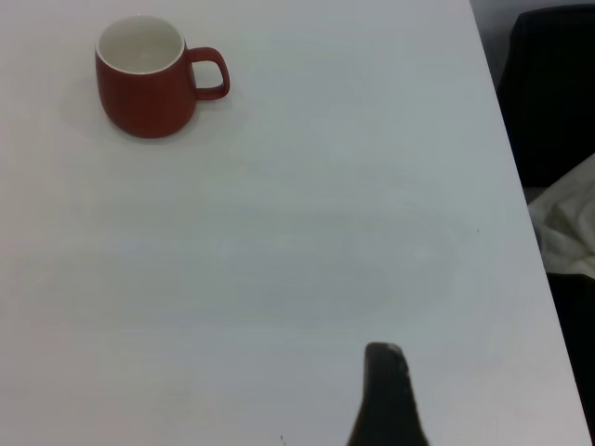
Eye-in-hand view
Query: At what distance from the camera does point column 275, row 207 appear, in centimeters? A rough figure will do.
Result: 56 centimeters.
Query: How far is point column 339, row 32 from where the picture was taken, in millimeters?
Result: 699 millimeters.
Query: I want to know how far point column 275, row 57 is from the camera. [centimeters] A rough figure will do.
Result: 67 centimeters.
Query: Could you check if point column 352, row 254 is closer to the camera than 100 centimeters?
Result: Yep.
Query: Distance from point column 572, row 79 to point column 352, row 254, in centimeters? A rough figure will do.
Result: 65 centimeters.
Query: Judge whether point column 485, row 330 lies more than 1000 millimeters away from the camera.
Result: Nope.
